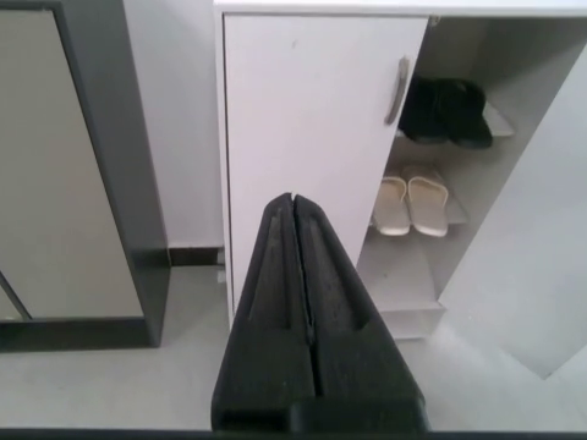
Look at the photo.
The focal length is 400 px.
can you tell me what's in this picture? a dark gripper points toward a white cabinet with a pair of black shoes and a pair of pale slippers on its shelves, with a grey-framed panel off to the left.
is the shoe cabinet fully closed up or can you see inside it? partly open, inside visible
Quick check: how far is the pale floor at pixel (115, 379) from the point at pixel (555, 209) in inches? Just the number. 32.6
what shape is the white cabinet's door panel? a tall rectangle
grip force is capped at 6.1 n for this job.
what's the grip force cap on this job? the grip force is capped at 6.1 n.
